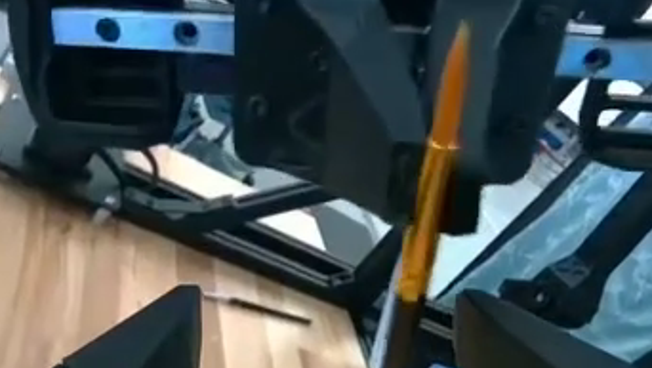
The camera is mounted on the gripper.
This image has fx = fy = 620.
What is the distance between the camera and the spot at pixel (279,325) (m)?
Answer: 0.615 m
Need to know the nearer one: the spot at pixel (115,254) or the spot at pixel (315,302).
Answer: the spot at pixel (115,254)
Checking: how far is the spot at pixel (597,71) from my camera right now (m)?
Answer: 0.166 m
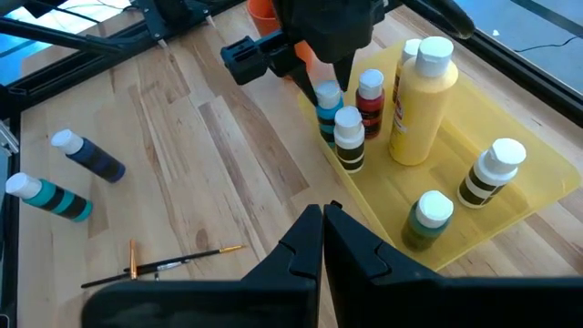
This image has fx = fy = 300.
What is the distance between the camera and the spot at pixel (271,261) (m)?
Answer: 0.064 m
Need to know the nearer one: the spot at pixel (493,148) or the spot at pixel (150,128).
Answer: the spot at pixel (493,148)
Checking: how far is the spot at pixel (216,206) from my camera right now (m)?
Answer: 0.395 m
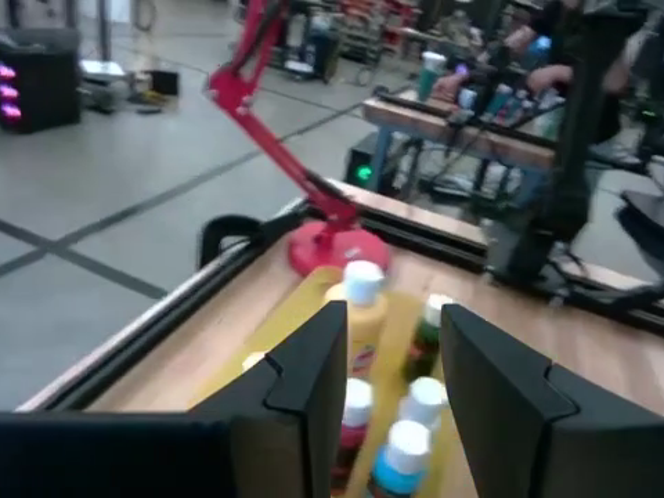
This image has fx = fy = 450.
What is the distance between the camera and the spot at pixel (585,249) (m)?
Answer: 2.566 m
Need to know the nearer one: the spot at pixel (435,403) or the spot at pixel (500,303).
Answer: the spot at pixel (435,403)
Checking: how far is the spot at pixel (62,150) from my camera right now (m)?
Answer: 2.814 m
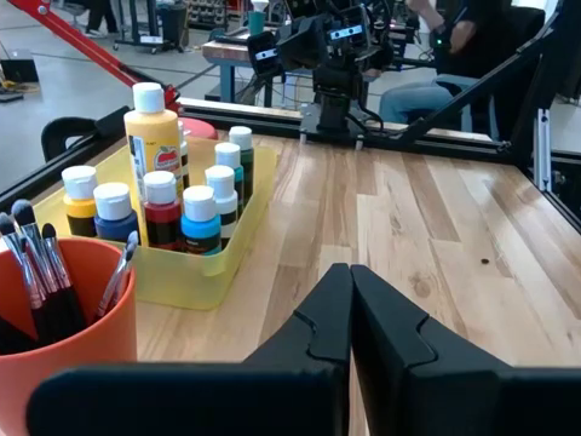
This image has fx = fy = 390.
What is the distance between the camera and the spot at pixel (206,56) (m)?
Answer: 1.748 m
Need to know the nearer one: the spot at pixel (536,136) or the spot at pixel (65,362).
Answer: the spot at pixel (65,362)
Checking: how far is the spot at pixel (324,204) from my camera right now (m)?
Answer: 0.551 m
